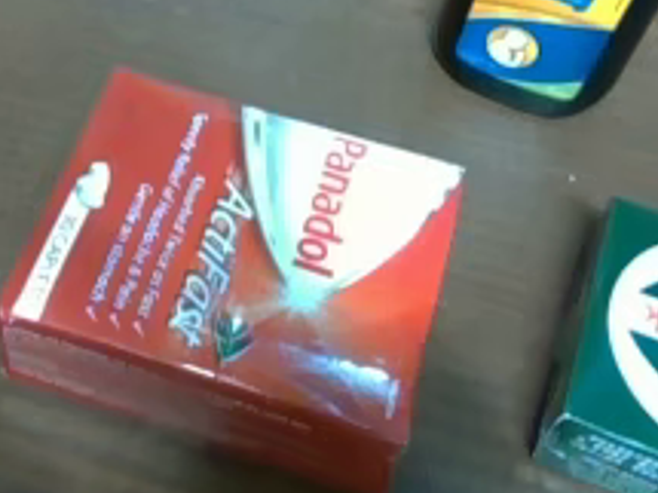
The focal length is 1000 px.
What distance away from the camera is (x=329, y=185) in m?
0.223

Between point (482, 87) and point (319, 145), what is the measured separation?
76 millimetres

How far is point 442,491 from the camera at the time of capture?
222mm

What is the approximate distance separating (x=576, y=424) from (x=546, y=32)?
0.105 meters

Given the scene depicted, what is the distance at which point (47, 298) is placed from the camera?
0.197 meters

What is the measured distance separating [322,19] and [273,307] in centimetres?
12.2

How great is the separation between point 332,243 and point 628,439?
72 millimetres

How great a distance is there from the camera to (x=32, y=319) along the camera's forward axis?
0.639ft

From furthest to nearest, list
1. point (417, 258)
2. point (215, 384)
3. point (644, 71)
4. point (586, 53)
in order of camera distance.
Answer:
point (644, 71) → point (586, 53) → point (417, 258) → point (215, 384)

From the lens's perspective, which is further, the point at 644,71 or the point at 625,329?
the point at 644,71

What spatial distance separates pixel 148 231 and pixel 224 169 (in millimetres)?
23

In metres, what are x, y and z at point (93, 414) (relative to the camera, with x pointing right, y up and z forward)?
(-0.052, -0.037, 0.218)

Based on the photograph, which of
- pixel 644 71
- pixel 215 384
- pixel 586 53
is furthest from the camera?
pixel 644 71

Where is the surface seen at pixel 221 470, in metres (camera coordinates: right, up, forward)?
(-0.024, -0.048, 0.216)

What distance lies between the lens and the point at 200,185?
0.217 meters

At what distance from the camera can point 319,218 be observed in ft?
0.713

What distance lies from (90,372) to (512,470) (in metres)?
0.095

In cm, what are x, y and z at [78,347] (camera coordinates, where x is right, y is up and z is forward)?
(-5.1, -2.0, 19.8)

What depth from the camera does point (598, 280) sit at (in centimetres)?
22.9

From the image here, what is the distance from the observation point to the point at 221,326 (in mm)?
201

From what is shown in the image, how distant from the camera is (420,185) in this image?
0.745ft

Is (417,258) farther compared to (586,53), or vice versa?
(586,53)

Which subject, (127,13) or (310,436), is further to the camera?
(127,13)
